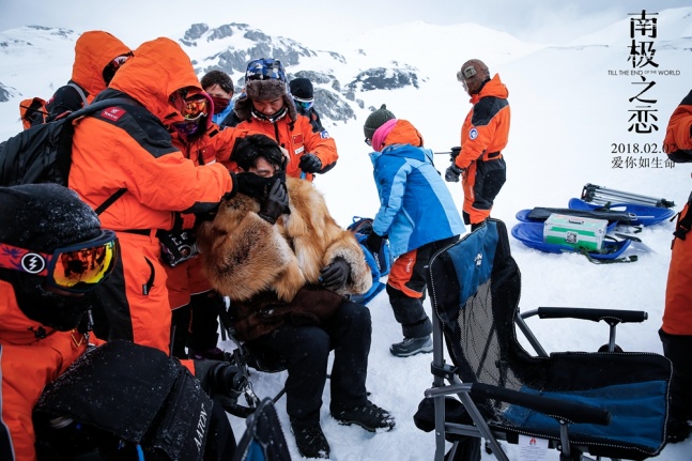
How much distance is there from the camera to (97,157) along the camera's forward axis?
69.7 inches

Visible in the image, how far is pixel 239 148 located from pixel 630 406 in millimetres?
2465

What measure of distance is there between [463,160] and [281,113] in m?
2.51

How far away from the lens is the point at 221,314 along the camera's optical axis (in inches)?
93.6

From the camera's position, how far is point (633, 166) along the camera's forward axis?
8.41 m

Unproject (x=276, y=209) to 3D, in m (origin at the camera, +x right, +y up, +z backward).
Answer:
(-0.40, 0.12, -2.24)

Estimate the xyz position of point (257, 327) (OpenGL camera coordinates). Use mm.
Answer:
(-499, -547, -2213)

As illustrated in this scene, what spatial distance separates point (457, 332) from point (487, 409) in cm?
40

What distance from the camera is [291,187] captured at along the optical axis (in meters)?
2.55

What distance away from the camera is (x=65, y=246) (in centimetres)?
113

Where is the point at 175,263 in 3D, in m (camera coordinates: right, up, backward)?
(-0.96, -0.19, -2.22)

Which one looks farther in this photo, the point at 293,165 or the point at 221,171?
the point at 293,165

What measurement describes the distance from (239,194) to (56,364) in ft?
4.12

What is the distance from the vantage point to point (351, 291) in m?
2.52

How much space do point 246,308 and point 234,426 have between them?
32.6 inches

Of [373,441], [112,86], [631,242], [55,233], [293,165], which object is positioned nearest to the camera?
[55,233]

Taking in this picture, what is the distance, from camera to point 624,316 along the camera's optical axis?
76.5 inches

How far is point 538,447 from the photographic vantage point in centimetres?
159

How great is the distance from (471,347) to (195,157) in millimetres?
1950

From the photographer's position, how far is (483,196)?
496 cm

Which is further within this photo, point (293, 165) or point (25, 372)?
point (293, 165)

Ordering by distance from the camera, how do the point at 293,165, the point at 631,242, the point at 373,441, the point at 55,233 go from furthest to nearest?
the point at 631,242
the point at 293,165
the point at 373,441
the point at 55,233
